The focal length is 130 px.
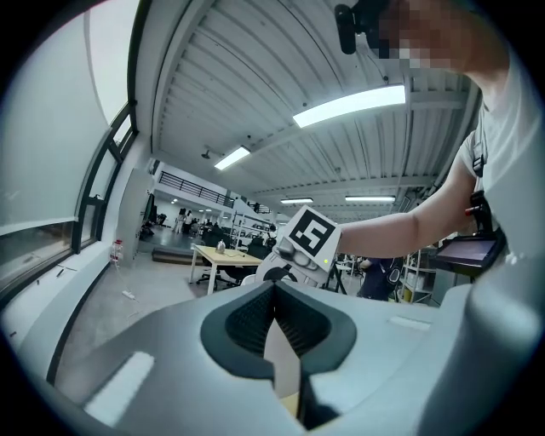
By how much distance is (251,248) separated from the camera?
8.660ft

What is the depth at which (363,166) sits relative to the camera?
219.4cm

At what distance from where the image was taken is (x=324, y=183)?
3282 mm

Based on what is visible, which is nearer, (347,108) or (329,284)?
(347,108)

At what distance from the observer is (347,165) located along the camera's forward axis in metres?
2.333

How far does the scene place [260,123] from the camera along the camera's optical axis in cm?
181.5

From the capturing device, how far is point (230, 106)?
1509 mm

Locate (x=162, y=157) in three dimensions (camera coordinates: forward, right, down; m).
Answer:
(2.880, -3.181, -1.759)

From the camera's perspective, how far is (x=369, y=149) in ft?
5.660

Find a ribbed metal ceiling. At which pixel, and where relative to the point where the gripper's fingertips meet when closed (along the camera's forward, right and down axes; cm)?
(256,103), offset (132.4, -21.1, -165.3)

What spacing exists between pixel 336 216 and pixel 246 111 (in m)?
4.913

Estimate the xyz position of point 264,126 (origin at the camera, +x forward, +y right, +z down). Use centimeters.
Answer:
(185.6, -11.5, -151.4)

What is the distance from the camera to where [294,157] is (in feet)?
8.270

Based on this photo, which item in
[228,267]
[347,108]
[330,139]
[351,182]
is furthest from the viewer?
[351,182]

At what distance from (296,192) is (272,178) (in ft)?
2.829

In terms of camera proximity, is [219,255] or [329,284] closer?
[219,255]

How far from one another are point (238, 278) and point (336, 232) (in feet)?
7.512

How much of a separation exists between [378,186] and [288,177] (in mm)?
2269
